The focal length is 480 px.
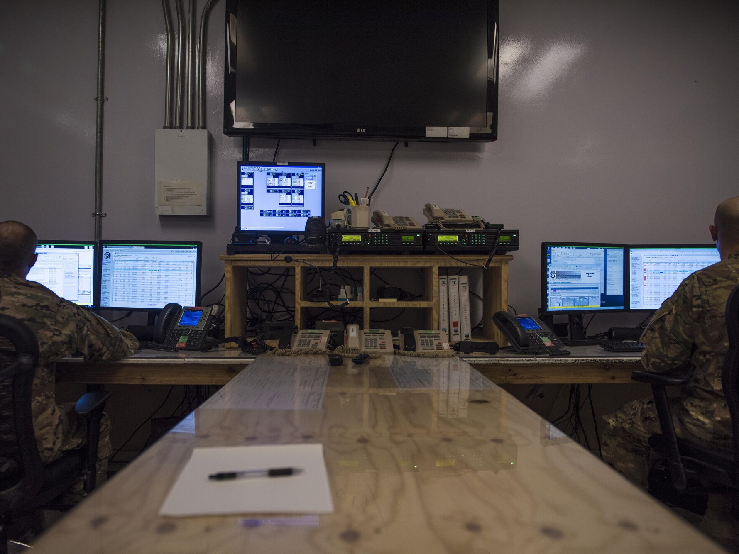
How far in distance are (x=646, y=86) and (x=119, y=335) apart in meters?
2.87

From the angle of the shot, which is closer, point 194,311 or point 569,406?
point 194,311

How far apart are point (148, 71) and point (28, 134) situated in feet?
2.34

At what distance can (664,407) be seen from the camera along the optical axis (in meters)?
1.47

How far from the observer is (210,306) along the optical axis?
2035mm

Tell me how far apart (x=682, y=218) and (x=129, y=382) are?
112 inches

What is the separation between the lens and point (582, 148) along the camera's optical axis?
261cm

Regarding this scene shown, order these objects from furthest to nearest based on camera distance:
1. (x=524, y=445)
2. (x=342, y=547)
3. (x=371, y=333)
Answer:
(x=371, y=333) → (x=524, y=445) → (x=342, y=547)

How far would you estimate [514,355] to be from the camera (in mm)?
1875

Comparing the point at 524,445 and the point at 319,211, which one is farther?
the point at 319,211

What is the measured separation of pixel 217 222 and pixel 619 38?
7.85 ft

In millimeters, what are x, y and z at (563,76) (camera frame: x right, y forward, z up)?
(1048, 2602, 1086)

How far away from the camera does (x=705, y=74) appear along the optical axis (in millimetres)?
2654

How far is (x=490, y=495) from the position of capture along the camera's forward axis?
586 mm

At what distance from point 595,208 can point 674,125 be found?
639 millimetres

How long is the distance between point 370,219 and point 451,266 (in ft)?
1.51

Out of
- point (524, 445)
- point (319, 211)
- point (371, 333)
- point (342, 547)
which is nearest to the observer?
point (342, 547)

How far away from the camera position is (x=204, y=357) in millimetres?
1800

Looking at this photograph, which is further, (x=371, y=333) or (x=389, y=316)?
(x=389, y=316)

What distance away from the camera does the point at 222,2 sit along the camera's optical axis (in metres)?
2.48

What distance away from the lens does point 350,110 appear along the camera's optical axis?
2.43 meters

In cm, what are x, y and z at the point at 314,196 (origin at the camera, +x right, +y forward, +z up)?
(-27, 229, 38)

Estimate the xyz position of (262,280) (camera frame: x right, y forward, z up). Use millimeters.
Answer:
(-560, 2495, -17)
